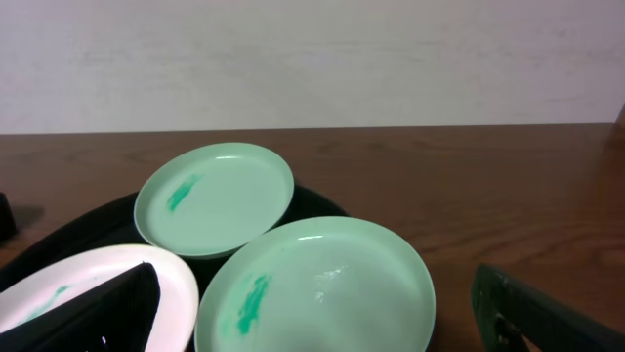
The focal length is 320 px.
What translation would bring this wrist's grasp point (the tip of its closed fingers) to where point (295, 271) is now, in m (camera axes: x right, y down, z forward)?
(-0.013, 0.053, 0.194)

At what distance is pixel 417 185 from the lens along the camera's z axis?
0.425 metres

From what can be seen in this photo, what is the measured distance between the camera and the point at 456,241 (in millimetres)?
337

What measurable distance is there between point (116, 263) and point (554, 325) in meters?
0.338

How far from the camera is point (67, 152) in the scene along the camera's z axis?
0.556m

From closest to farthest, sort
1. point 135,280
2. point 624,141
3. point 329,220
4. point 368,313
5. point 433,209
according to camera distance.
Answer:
point 135,280, point 368,313, point 329,220, point 433,209, point 624,141

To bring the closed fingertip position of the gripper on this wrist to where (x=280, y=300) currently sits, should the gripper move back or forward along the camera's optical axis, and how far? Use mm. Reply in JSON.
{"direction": "forward", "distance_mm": 172}

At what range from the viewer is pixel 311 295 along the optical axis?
270 millimetres

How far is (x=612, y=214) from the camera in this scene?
0.361 metres

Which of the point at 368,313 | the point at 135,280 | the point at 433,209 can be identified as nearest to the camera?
the point at 135,280

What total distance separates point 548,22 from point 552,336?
582 mm

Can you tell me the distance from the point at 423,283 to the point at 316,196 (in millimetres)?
187

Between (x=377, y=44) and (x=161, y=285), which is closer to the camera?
(x=161, y=285)

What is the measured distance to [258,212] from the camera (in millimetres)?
360

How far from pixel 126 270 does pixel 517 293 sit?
320 millimetres

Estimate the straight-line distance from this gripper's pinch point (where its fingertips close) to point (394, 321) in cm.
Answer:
17.3

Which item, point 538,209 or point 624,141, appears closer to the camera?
point 538,209

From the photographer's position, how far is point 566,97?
538mm

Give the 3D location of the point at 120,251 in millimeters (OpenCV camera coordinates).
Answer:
(-183, 75, 305)

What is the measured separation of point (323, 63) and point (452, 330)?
16.71 inches

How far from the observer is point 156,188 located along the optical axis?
0.384 m

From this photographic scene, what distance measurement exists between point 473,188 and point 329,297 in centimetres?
26.3

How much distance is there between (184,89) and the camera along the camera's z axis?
0.563m

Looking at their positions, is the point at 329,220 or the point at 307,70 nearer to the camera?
the point at 329,220

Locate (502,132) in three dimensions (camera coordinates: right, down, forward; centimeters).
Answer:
(33.5, -7.3, 54.8)

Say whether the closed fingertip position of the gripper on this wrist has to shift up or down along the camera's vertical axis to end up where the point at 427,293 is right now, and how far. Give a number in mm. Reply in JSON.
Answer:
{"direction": "down", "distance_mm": 54}

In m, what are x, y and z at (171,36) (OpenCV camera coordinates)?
(-0.227, -0.227, 0.517)
